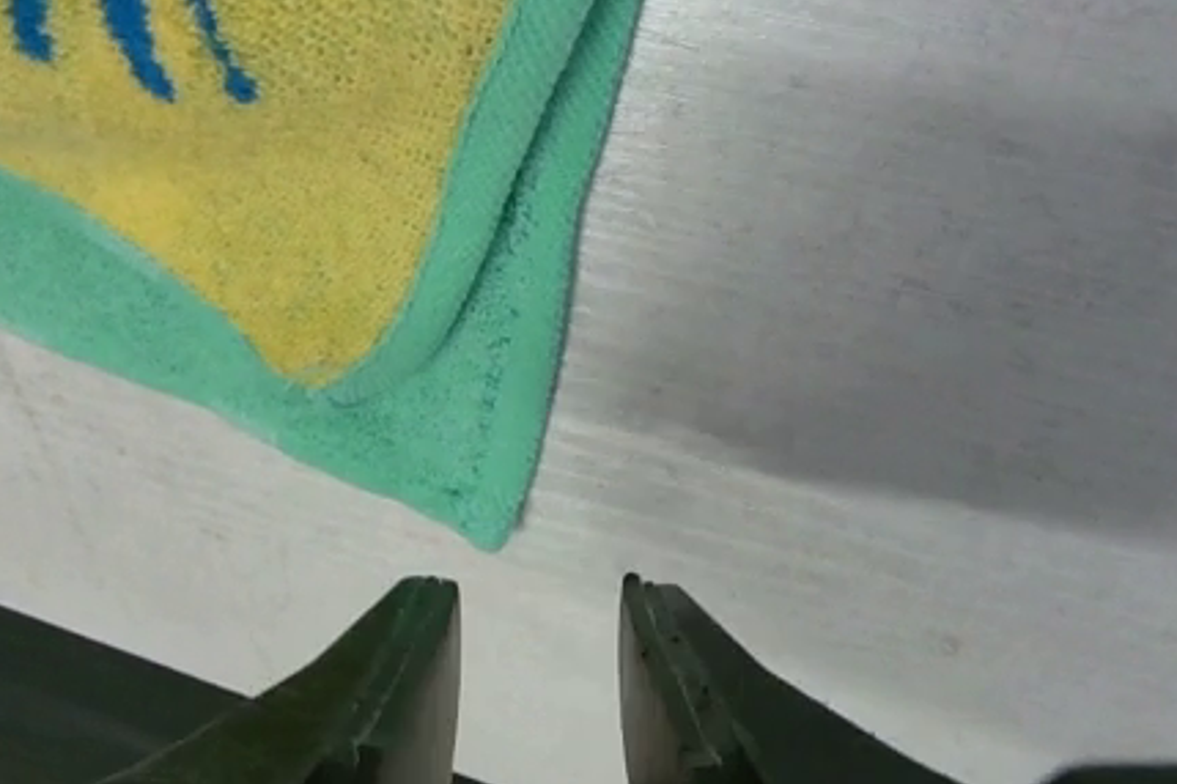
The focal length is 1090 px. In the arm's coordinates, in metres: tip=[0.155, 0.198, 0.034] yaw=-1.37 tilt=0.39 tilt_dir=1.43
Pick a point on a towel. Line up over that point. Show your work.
Towel: pixel (220, 97)
Spot straight below the gripper: (596, 439)
Offset right in the picture: about -0.048 m
Offset up in the picture: about 0.055 m
Picture right, in the arm's axes = (cos(yaw), sin(yaw)) = (cos(-1.37), sin(-1.37)) = (0.199, -0.980)
Picture up, in the arm's axes = (-sin(yaw), cos(yaw)) = (0.980, 0.199)
Move = offset right * picture right + offset up * picture up = -0.048 * (0.199, -0.980) + 0.055 * (0.980, 0.199) = (0.044, 0.058) m
Goal = tip + move = (0.155, 0.198) + (0.044, 0.058) = (0.199, 0.256) m
Distance to move = sqrt(0.044^2 + 0.058^2) = 0.073 m
Lined up before moving (within 0.02 m)? 0.073 >= 0.02, so no
